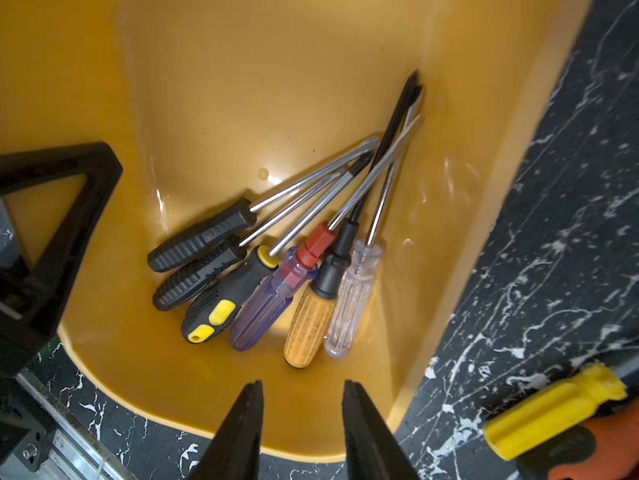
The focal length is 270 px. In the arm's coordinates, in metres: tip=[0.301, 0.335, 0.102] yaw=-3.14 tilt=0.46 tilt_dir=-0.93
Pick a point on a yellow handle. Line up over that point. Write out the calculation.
Yellow handle: pixel (569, 401)
Spot straight below the gripper: (337, 325)
Offset right in the image ~ 0.118 m
Offset up in the image ~ -0.026 m
Image right, in the arm's axes = (cos(yaw), sin(yaw)) = (cos(-3.14), sin(-3.14)) = (-1.000, -0.002)
Image up, in the arm's axes = (-sin(yaw), cos(yaw)) = (0.002, -1.000)
Move = offset right * image right + offset up * image up = 0.118 * (-1.000, -0.002) + (-0.026) * (0.002, -1.000) = (-0.118, 0.026) m
Goal = tip + move = (0.301, 0.335) + (-0.118, 0.026) = (0.183, 0.361) m
Length of the move = sqrt((-0.118)**2 + 0.026**2) = 0.121 m
Lined up before moving (within 0.02 m)? 0.121 >= 0.02, so no
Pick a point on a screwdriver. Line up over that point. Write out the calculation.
Screwdriver: pixel (204, 234)
Spot straight below the gripper: (337, 325)
Offset right in the image ~ -0.072 m
Offset up in the image ~ 0.049 m
Image right, in the arm's axes = (cos(yaw), sin(yaw)) = (cos(-3.14), sin(-3.14)) = (-1.000, -0.002)
Image up, in the arm's axes = (-sin(yaw), cos(yaw)) = (0.002, -1.000)
Move = offset right * image right + offset up * image up = -0.072 * (-1.000, -0.002) + 0.049 * (0.002, -1.000) = (0.072, -0.049) m
Goal = tip + move = (0.301, 0.335) + (0.072, -0.049) = (0.373, 0.286) m
Length of the move = sqrt(0.072**2 + (-0.049)**2) = 0.087 m
Lined up before moving (within 0.02 m)? 0.087 >= 0.02, so no
